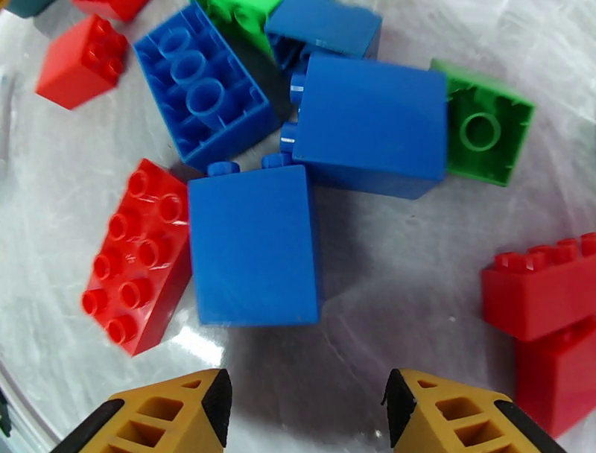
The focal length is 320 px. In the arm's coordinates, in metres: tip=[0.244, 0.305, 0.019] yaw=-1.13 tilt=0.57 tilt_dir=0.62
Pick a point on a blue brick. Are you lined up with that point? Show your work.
Blue brick: at (255, 246)
Where the gripper would land: (316, 370)
Offset right in the image ≈ -0.012 m
Offset up in the image ≈ 0.043 m
Image right, in the arm's axes = (cos(yaw), sin(yaw)) = (cos(-1.13), sin(-1.13)) = (0.427, -0.904)
Image up, in the arm's axes = (-sin(yaw), cos(yaw)) = (0.904, 0.427)
Move = offset right · image right + offset up · image up = -0.012 · (0.427, -0.904) + 0.043 · (0.904, 0.427) = (0.034, 0.029) m
New position = tip + move = (0.244, 0.305) + (0.034, 0.029) = (0.278, 0.334) m
Distance to move = √(0.034² + 0.029²) = 0.045 m
Lined up (within 0.02 m)? 0.045 ≥ 0.02, so no
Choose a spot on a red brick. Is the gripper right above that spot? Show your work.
Red brick: at (138, 264)
Where the gripper would land: (316, 370)
Offset right in the image ≈ -0.058 m
Offset up in the image ≈ 0.037 m
Image right, in the arm's axes = (cos(yaw), sin(yaw)) = (cos(-1.13), sin(-1.13)) = (0.427, -0.904)
Image up, in the arm's axes = (-sin(yaw), cos(yaw)) = (0.904, 0.427)
Move = offset right · image right + offset up · image up = -0.058 · (0.427, -0.904) + 0.037 · (0.904, 0.427) = (0.009, 0.068) m
New position = tip + move = (0.244, 0.305) + (0.009, 0.068) = (0.253, 0.373) m
Distance to move = √(0.009² + 0.068²) = 0.069 m
Lined up (within 0.02 m)? 0.069 ≥ 0.02, so no
